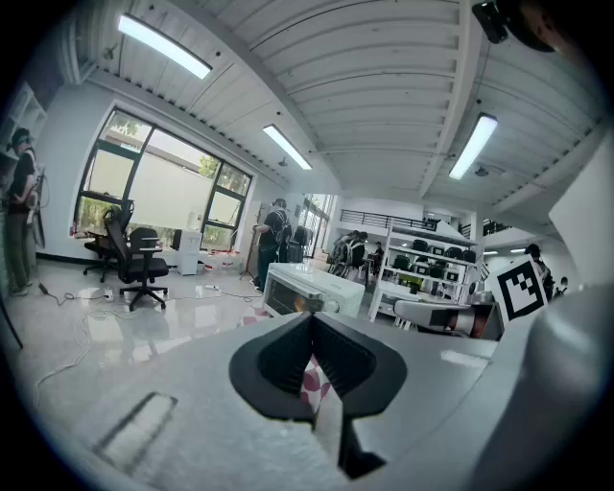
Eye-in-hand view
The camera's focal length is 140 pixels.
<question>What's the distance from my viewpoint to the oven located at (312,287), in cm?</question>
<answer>55</answer>
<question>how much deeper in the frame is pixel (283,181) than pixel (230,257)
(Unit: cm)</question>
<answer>111</answer>
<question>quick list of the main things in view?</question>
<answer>gripper, toaster oven, office chairs, shelves, people, window, ceiling lights, square marker</answer>
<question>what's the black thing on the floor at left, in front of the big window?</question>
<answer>black office chair</answer>
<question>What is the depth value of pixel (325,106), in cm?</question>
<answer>149</answer>
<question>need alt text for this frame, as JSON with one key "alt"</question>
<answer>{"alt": "Fisheye view past a black gripper into a bright workshop with people, shelving and a large window"}</answer>
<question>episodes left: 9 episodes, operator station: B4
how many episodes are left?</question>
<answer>9 episodes</answer>
